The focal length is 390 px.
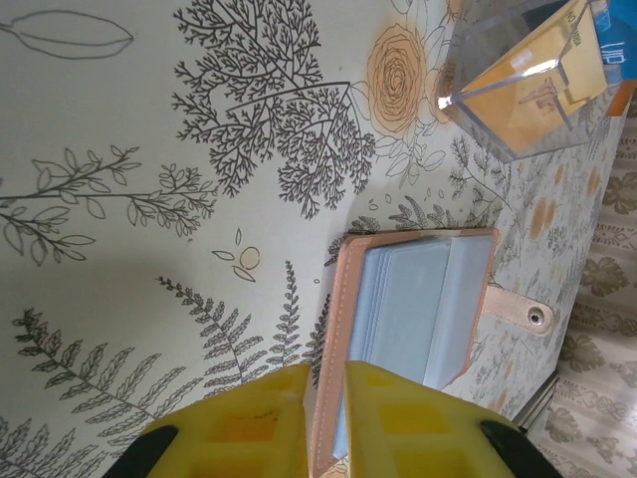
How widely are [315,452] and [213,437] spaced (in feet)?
0.35

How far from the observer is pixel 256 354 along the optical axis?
0.13 m

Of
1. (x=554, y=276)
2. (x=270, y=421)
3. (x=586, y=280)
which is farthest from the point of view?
(x=586, y=280)

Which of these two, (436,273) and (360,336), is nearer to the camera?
(360,336)

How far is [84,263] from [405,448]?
75 mm

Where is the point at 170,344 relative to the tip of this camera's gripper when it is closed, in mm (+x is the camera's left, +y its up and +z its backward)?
(43, 6, -11)

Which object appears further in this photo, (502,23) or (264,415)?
(502,23)

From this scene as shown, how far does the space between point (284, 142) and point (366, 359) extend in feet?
0.31

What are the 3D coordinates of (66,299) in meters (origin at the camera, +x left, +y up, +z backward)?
(0.056, -0.013, -0.084)

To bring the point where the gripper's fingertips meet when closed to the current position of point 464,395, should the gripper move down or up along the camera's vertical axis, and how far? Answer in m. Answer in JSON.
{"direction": "down", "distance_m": 0.092}

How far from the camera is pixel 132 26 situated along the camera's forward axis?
0.265ft

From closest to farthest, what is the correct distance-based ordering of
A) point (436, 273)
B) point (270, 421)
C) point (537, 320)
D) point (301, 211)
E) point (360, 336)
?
point (270, 421) → point (301, 211) → point (360, 336) → point (436, 273) → point (537, 320)

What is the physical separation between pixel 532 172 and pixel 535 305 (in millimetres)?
115

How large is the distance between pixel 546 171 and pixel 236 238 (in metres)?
0.32

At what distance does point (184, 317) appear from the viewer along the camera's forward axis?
10.6 centimetres

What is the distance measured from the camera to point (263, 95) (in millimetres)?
108

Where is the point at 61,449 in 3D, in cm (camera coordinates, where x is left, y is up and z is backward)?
(6.1, -4.9, -9.0)

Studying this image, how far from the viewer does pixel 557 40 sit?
159mm

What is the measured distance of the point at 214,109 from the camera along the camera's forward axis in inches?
3.88

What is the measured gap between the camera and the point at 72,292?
3.31 inches

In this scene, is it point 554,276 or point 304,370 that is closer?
point 304,370

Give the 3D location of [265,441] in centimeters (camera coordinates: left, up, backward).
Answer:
(0.9, -3.2, -6.1)

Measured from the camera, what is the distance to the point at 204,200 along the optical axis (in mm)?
102

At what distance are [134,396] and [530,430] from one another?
2.257 feet

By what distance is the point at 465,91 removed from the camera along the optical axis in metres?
0.17

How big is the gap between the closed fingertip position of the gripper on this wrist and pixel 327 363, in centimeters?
5.9

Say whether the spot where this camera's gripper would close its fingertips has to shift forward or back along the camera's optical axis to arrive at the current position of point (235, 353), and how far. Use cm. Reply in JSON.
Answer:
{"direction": "forward", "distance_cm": 2.9}
